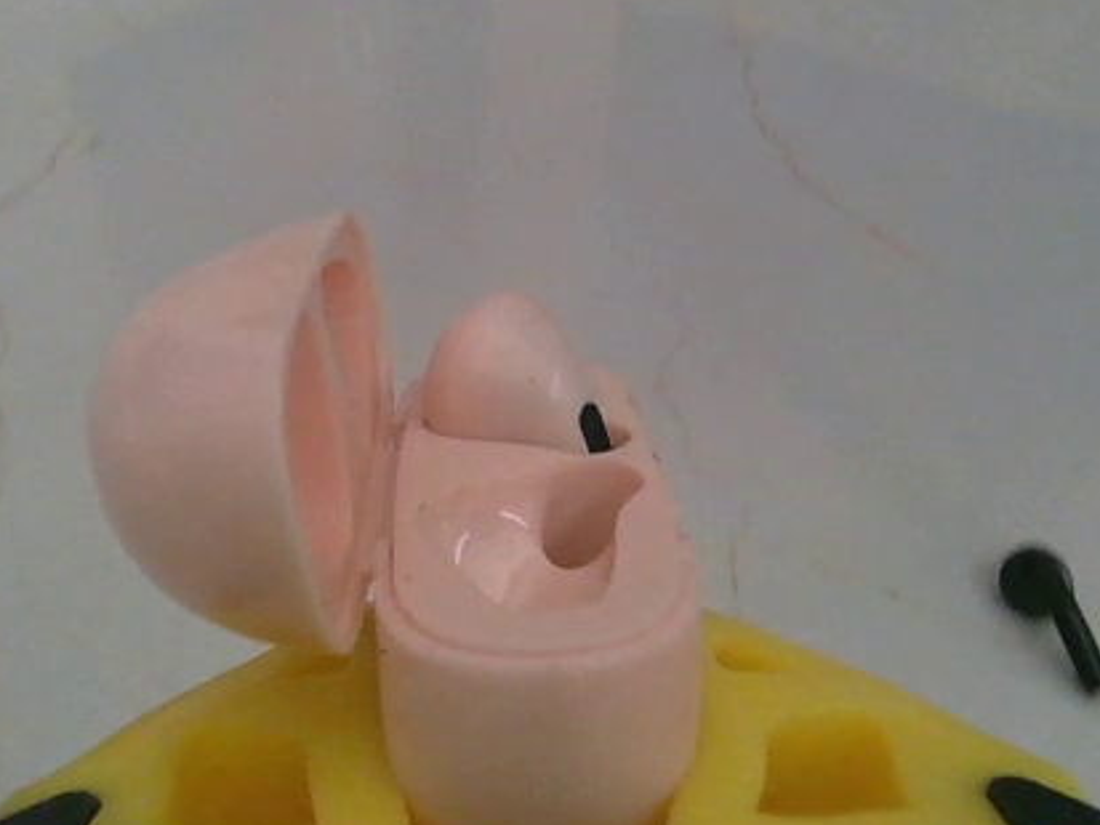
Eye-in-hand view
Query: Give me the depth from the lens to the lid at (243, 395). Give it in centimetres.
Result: Around 6.0 cm.
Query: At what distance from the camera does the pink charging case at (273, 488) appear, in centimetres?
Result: That's 5.9 cm.
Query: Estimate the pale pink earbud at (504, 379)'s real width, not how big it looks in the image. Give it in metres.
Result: My estimate is 0.012 m.
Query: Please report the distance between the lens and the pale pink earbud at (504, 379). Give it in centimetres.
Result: Roughly 8.0 cm from the viewpoint.
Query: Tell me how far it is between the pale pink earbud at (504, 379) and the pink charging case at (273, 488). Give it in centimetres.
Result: Approximately 2.5 cm.
